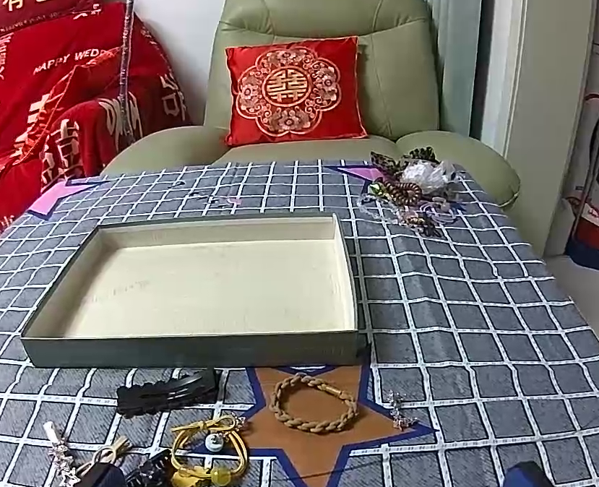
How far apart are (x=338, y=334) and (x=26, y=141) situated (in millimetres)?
1395

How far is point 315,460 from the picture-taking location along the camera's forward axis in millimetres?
266

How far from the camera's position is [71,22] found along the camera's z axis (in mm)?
1540

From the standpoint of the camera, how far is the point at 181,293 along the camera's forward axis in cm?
43.2

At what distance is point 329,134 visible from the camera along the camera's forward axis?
127.3cm

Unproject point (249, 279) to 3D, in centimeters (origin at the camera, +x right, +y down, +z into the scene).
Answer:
(-5.1, 3.6, 45.2)

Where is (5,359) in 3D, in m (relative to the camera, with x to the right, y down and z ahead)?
(-0.287, 0.096, 0.352)

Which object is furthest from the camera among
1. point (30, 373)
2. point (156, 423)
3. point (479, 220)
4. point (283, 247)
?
point (479, 220)

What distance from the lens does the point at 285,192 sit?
2.155ft

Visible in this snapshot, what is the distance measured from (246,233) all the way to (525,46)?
3.850 ft

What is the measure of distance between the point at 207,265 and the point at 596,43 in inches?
69.23

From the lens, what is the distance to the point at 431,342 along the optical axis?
36.7 cm

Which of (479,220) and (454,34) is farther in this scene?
(454,34)

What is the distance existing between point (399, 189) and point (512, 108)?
91.4cm

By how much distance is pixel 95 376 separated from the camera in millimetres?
334

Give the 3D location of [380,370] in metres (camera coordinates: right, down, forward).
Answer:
(0.064, 0.099, 0.338)

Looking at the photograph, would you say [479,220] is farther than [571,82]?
No

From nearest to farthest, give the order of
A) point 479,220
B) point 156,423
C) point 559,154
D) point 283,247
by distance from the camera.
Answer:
1. point 156,423
2. point 283,247
3. point 479,220
4. point 559,154

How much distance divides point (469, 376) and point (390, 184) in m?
0.362

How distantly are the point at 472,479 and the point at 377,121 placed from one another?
126.5cm

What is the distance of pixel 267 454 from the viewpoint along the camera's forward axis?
27.2 cm

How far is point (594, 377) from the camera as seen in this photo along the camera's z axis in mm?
320
